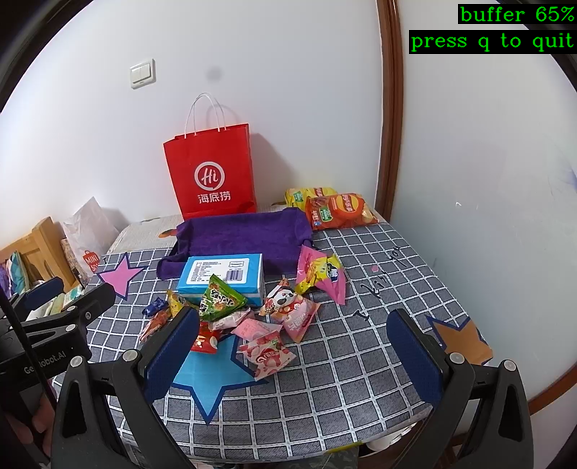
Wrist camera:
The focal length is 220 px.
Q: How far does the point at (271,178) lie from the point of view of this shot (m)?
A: ~0.706m
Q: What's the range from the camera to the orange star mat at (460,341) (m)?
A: ~0.283m
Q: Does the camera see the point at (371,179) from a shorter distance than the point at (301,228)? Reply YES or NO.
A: NO
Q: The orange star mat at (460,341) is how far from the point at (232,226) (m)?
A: ~0.603m
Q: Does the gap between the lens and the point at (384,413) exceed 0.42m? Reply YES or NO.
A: NO
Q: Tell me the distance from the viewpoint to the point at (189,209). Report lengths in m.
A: ~0.593m
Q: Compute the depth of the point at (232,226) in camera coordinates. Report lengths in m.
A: ~0.596m
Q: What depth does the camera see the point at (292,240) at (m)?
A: ~0.542m
